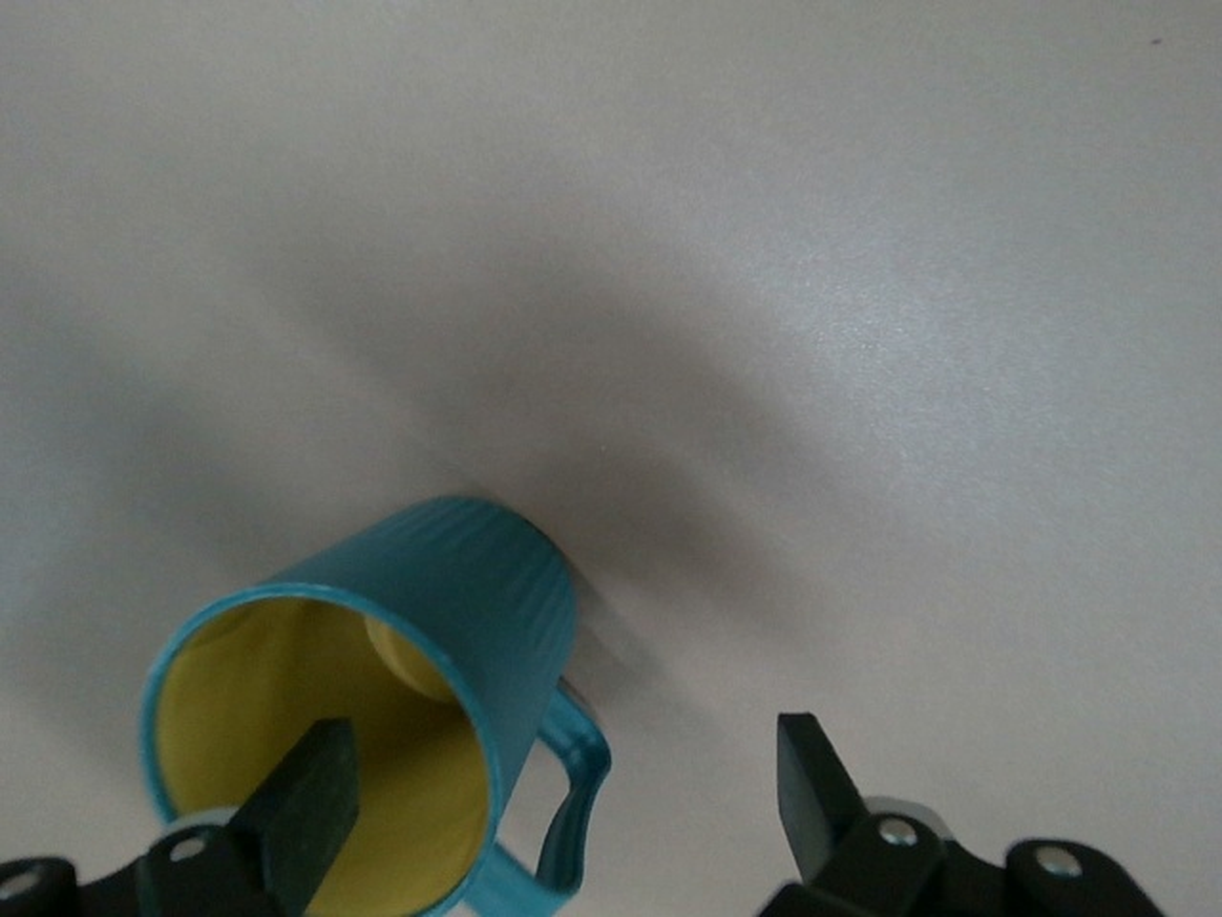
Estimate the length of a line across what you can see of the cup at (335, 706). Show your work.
Physical size ≈ 12.1 cm
Edge pixels: (144, 706), (581, 706)
Size in pixels = 581 - 144 = 437 px
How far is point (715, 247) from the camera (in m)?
0.208
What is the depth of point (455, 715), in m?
0.238
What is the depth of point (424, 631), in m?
0.154
